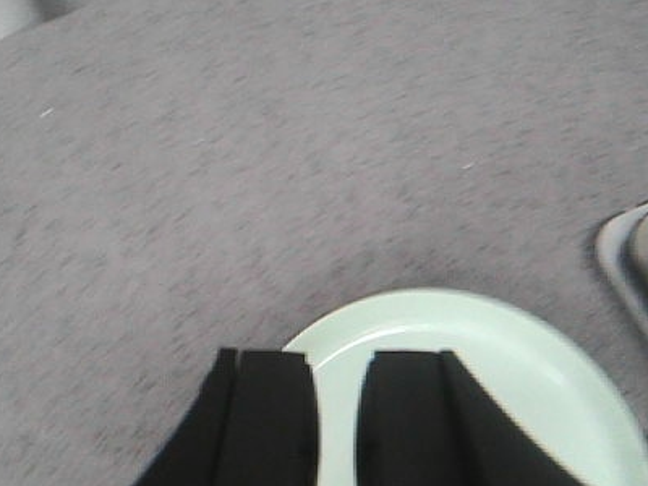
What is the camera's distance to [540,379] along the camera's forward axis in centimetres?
36.9

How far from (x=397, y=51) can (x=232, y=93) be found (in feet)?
0.321

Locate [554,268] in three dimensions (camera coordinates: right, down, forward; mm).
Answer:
(115, 12, 395)

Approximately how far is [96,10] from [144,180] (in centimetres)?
12.3

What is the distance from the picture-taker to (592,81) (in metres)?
0.436

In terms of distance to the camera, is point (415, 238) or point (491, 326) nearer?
point (491, 326)

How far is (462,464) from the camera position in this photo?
90 mm

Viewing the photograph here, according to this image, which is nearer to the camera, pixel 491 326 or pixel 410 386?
pixel 410 386

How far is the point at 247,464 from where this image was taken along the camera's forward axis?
3.47 inches

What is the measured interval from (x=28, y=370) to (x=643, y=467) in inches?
11.34

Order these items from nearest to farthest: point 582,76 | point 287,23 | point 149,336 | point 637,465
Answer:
1. point 637,465
2. point 149,336
3. point 582,76
4. point 287,23

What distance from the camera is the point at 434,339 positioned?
1.243ft

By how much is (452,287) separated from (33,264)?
0.217 meters

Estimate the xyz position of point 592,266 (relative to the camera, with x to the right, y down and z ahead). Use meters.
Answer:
(0.133, 0.012, 0.394)

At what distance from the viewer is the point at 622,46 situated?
44.4 cm

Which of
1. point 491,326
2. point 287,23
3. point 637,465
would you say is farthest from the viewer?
point 287,23

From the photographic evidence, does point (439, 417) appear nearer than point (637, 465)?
Yes

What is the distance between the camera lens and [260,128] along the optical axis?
1.446 feet

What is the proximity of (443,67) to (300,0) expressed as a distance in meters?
0.097

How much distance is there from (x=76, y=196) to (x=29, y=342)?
0.081 metres

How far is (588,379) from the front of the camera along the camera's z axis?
0.356m

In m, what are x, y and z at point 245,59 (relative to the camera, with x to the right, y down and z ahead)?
(-0.046, -0.107, 0.460)

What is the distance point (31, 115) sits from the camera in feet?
1.492
